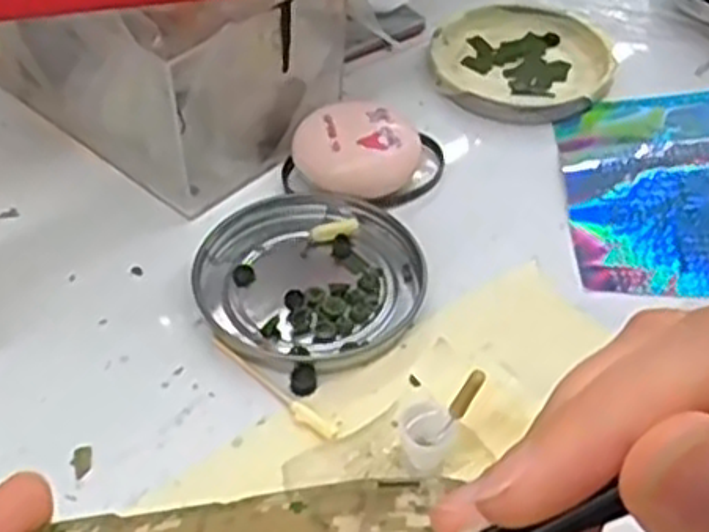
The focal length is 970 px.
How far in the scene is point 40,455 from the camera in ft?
0.968

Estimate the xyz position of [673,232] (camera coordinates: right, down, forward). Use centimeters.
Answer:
(12.0, -1.3, 36.5)

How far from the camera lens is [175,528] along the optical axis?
19.5 cm

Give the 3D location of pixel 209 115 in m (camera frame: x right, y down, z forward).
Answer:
(-0.053, -0.055, 0.358)

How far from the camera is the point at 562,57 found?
44.9 cm

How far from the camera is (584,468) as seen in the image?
0.464 feet

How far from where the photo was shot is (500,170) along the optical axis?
39.4 centimetres

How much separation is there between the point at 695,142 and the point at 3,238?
0.890 ft

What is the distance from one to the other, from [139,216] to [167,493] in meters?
0.121

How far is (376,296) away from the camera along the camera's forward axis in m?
0.342

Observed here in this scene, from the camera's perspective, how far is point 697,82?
17.56 inches

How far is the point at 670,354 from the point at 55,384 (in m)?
0.225

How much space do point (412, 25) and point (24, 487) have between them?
0.311 m

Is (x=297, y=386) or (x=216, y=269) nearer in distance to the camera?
(x=297, y=386)

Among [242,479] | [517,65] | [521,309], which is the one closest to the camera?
[242,479]

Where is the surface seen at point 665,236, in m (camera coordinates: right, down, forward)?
(0.117, -0.011, 0.364)

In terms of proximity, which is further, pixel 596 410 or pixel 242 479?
pixel 242 479

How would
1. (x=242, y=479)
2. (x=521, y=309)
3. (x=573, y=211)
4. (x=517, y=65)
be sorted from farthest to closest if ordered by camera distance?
1. (x=517, y=65)
2. (x=573, y=211)
3. (x=521, y=309)
4. (x=242, y=479)

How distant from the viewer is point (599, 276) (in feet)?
1.163

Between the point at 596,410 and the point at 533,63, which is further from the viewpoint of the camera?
the point at 533,63

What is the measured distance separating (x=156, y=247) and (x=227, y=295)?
3.5cm

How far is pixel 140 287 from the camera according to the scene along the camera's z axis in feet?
1.125
